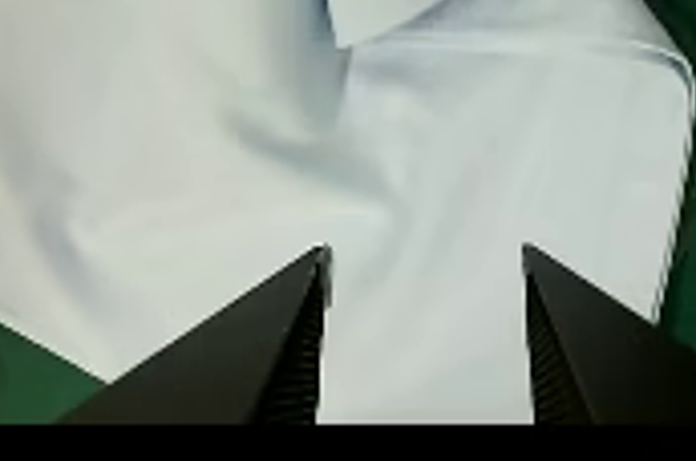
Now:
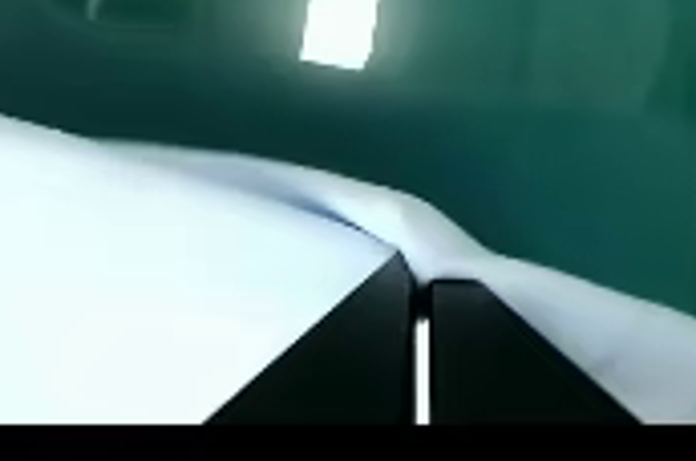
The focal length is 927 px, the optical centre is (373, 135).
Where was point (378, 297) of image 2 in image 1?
on the gripper
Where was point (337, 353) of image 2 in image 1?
on the gripper
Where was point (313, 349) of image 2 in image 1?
on the gripper
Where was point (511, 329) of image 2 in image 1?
on the gripper
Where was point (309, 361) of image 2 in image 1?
on the gripper
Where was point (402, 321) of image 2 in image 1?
on the gripper
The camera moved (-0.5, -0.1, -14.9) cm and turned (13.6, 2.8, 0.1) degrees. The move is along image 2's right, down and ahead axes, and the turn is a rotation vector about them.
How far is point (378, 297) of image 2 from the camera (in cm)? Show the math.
In image 1: it moves with the camera, so can't triangulate
Depth by eye ≈ 14.1 cm
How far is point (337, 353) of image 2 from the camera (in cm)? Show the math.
In image 1: it moves with the camera, so can't triangulate
Depth by eye ≈ 12.1 cm
